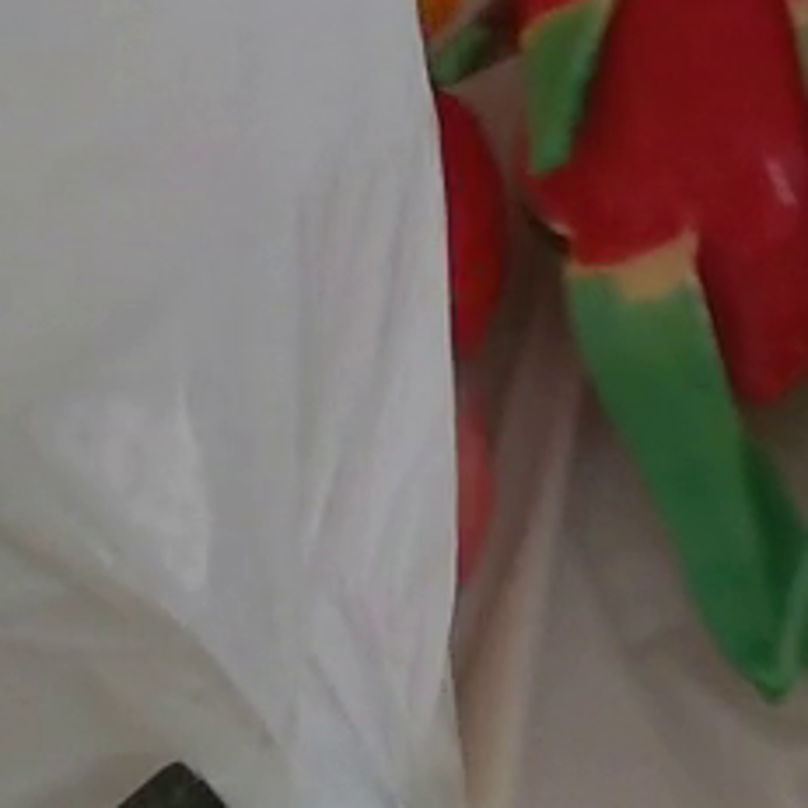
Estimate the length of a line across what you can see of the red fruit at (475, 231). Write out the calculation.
True size ≈ 5.0 cm
Edge pixels: (467, 108), (483, 334)
Size in the image = √((483 - 467)² + (334 - 108)²) = 227 px
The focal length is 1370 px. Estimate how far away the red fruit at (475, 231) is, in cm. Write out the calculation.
Depth = focal length × true size / size in the image = 1370 × 5.0 / 227 = 30.2 cm
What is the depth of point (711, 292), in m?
0.258
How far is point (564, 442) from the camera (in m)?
0.309
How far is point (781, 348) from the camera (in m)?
0.267
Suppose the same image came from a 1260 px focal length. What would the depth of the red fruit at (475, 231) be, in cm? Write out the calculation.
Depth = focal length × true size / size in the image = 1260 × 5.0 / 227 = 27.8 cm
